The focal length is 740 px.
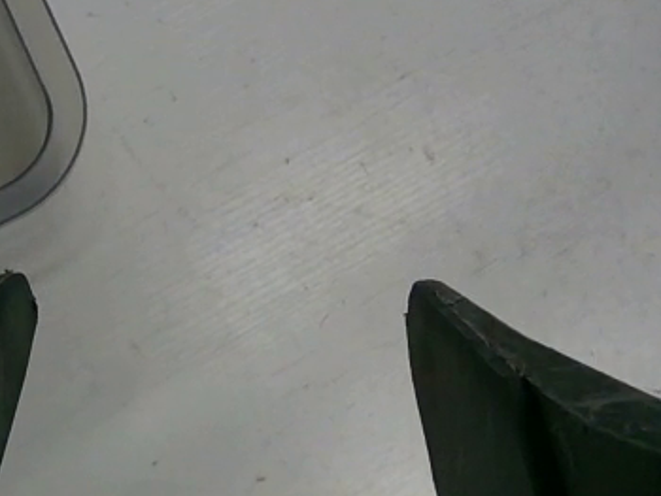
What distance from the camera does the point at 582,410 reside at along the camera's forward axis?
0.09m

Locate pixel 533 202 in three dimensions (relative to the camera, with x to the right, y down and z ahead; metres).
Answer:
(0.097, -0.022, 0.371)

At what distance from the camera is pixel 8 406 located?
135 mm

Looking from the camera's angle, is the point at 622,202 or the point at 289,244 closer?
the point at 289,244

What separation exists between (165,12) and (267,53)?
0.06 meters

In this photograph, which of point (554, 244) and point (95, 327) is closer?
point (95, 327)

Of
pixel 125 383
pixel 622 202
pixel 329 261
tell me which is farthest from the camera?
pixel 622 202

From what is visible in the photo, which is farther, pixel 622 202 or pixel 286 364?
pixel 622 202

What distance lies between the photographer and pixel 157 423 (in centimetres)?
32.9

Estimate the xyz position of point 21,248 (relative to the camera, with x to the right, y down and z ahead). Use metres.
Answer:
(-0.143, 0.000, 0.330)

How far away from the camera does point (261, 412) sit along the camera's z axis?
13.25 inches

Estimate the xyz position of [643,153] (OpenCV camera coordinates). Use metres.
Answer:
(0.153, -0.047, 0.383)

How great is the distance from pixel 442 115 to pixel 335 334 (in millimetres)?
120

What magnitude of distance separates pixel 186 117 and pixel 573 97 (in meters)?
0.19

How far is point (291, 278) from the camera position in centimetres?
34.8

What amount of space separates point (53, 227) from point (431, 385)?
0.25 metres

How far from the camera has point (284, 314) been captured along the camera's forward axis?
13.57 inches

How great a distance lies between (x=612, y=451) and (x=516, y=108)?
324 millimetres

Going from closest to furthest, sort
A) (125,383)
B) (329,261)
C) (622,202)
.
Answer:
(125,383) → (329,261) → (622,202)

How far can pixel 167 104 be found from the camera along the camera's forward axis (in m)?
0.35

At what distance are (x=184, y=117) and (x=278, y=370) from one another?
0.419ft

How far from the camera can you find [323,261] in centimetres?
35.1

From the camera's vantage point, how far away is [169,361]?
1.094 feet
